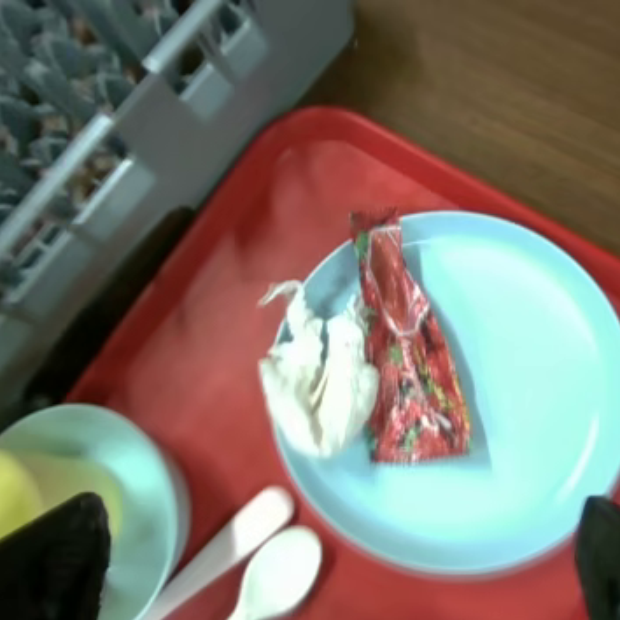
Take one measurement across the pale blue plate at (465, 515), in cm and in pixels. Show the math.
Actual span ≈ 17.9 cm
Edges: (384, 560), (566, 256)
Span in pixels = √((566 − 384)² + (560 − 256)²) = 354 px
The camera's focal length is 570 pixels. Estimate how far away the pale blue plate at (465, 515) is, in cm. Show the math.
Depth = focal length × actual span ÷ span in pixels = 570 × 17.9 ÷ 354 = 28.8 cm
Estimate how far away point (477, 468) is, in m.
0.295
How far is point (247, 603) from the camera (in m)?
0.293
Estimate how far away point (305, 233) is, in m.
0.339
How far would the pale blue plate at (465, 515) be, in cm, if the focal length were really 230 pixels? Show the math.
Depth = focal length × actual span ÷ span in pixels = 230 × 17.9 ÷ 354 = 11.6 cm
